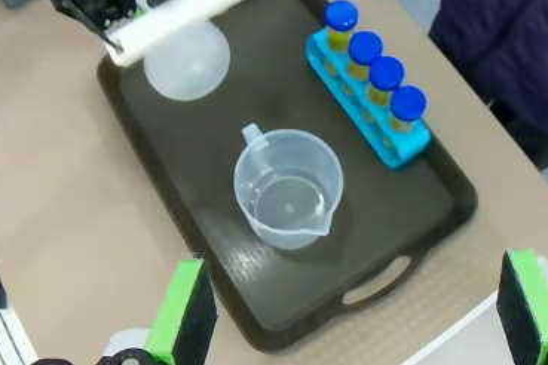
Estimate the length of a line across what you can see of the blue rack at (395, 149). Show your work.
Actual size ≈ 17.5 cm
Opposite edges: (313, 34), (415, 156)
Apparent size = √((415 − 313)² + (156 − 34)²) = 159 px
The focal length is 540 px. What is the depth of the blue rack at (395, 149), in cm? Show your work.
Depth = focal length × actual size ÷ apparent size = 540 × 17.5 ÷ 159 = 59.4 cm
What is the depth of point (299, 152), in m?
0.52
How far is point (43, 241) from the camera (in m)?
0.53
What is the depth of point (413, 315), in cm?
54.0
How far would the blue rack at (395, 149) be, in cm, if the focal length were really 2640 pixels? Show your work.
Depth = focal length × actual size ÷ apparent size = 2640 × 17.5 ÷ 159 = 290.6 cm
